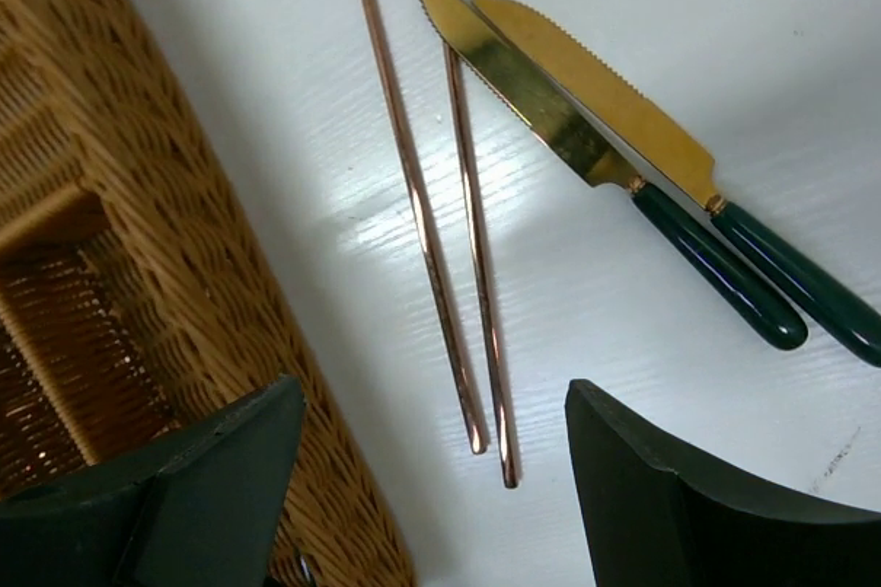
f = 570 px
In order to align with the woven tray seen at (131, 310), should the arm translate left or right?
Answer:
The answer is left.
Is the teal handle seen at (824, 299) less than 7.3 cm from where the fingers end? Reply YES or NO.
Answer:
NO.
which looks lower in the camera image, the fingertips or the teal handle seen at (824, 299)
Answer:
The fingertips are lower in the camera image.
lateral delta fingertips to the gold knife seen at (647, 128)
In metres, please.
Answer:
Around 0.074 m to the right.
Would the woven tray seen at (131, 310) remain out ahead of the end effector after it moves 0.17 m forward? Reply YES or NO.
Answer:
NO.
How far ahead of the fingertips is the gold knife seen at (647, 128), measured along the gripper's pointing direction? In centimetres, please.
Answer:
About 10.1 cm.
